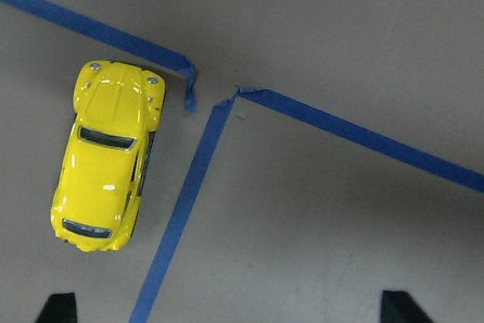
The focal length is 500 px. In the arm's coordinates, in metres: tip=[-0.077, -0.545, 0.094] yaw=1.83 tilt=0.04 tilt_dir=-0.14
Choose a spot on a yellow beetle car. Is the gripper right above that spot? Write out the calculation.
Yellow beetle car: at (117, 97)
Spot straight below the gripper: (218, 202)
Offset right in the picture ≈ -0.047 m
Offset up in the picture ≈ 0.057 m
Picture right, in the arm's axes = (cos(yaw), sin(yaw)) = (cos(1.83), sin(1.83)) = (-0.256, 0.967)
Picture up, in the arm's axes = (-sin(yaw), cos(yaw)) = (-0.967, -0.256)
Move = offset right * picture right + offset up * picture up = -0.047 * (-0.256, 0.967) + 0.057 * (-0.967, -0.256) = (-0.043, -0.060) m
Target = tip + move = (-0.077, -0.545) + (-0.043, -0.060) = (-0.120, -0.605) m
Length of the move = sqrt((-0.043)^2 + (-0.060)^2) = 0.074 m
Lined up (within 0.02 m)? 0.074 >= 0.02, so no
